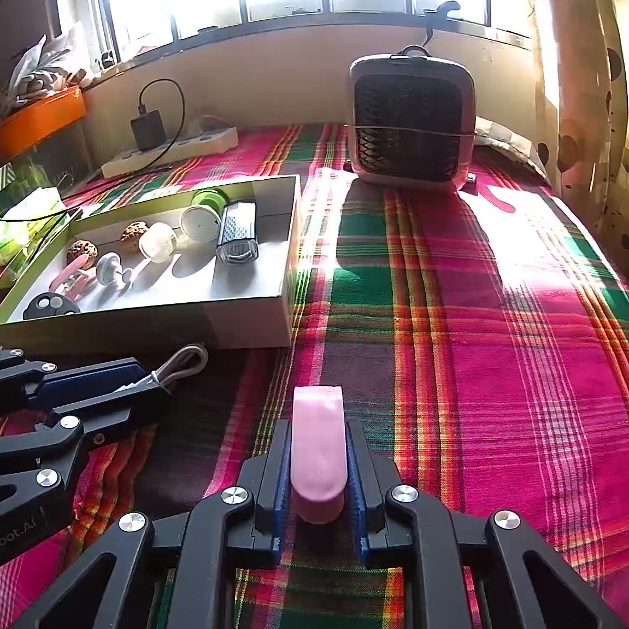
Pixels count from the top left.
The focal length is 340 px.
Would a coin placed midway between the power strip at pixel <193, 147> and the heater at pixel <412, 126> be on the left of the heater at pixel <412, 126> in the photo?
Yes
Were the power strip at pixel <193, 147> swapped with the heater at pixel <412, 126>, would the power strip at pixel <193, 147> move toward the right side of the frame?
Yes
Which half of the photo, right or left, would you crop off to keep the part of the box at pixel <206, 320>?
Right
